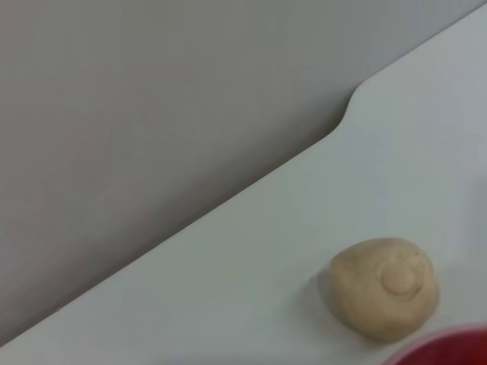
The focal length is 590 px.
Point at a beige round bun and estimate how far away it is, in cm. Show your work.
Position in the image: (386, 291)
Opposite edges: (373, 240), (397, 339)
Apparent span = sqrt((397 - 373)**2 + (339 - 240)**2) = 102 px
Actual span ~ 5.6 cm
Distance from the camera = focal length * actual span / apparent span = 590 * 5.6 / 102 = 32.4 cm
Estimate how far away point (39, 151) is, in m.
0.326
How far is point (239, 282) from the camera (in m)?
0.375
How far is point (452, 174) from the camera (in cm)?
39.8
